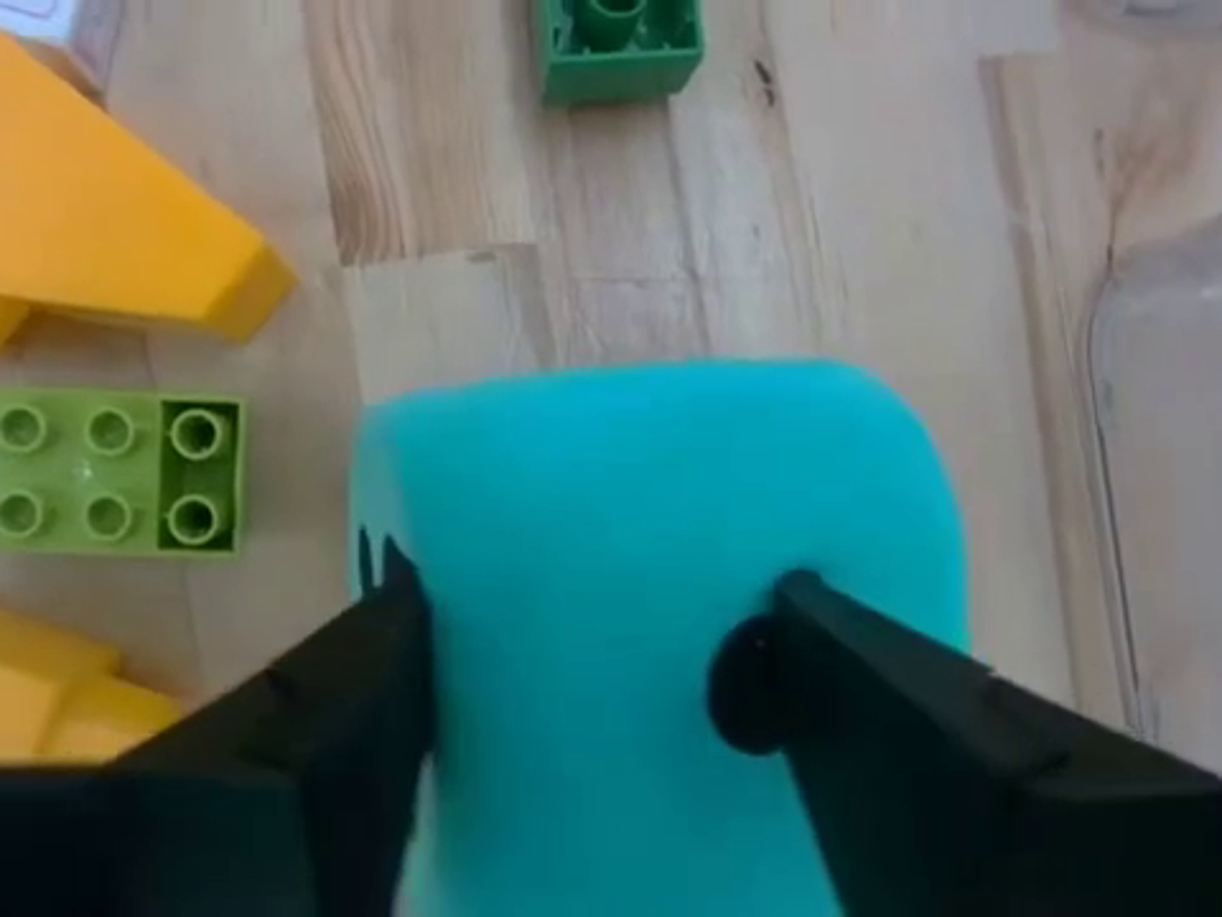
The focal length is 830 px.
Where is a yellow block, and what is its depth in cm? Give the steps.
Pixel: (19, 179)
Edges: (19, 299), (142, 143)
Apparent size = sqrt((142 - 19)**2 + (299 - 143)**2) = 199 px
Real size ~ 3.5 cm
Distance = focal length * real size / apparent size = 830 * 3.5 / 199 = 14.6 cm
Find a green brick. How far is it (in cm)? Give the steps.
Pixel: (52, 469)
Edges: (73, 550), (77, 390)
Apparent size = sqrt((77 - 73)**2 + (550 - 390)**2) = 160 px
Real size ~ 3.1 cm
Distance = focal length * real size / apparent size = 830 * 3.1 / 160 = 16.1 cm
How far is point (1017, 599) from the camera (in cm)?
19.5
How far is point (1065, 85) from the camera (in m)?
0.194
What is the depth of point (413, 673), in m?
0.087
